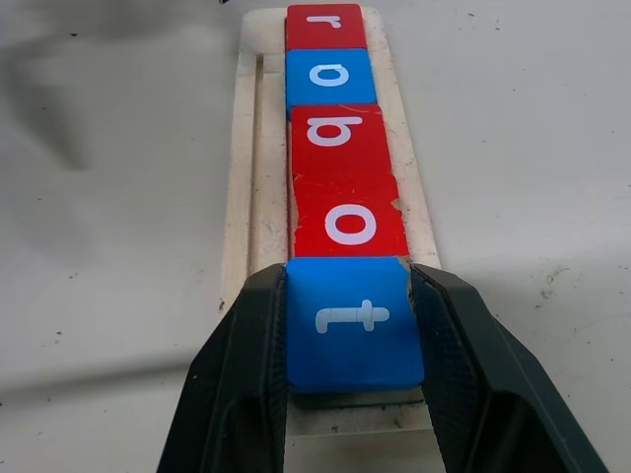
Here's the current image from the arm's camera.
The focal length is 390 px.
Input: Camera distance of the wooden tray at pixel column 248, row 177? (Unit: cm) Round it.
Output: Approximately 13cm.
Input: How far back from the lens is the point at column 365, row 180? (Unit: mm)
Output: About 110mm.
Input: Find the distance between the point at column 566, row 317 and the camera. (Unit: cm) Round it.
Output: Approximately 10cm.
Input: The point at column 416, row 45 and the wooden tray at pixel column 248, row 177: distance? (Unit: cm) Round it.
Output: 10cm or so.
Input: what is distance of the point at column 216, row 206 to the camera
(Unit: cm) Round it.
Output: The depth is 12cm.
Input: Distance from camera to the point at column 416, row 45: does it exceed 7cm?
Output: Yes.
